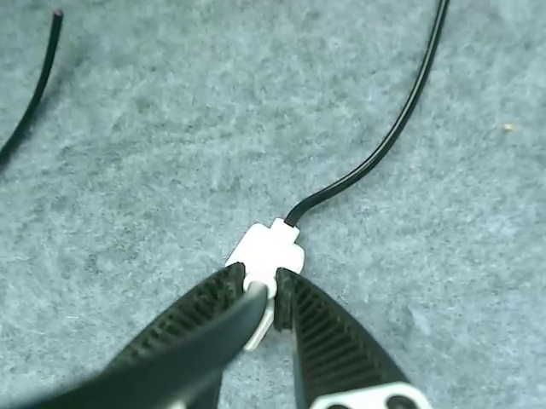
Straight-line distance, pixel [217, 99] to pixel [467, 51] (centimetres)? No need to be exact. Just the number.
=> 10
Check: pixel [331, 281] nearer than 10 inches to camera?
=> yes
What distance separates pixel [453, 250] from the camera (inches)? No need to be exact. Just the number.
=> 6
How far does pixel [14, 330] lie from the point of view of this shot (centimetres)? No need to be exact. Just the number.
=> 20
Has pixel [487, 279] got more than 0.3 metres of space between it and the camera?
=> no
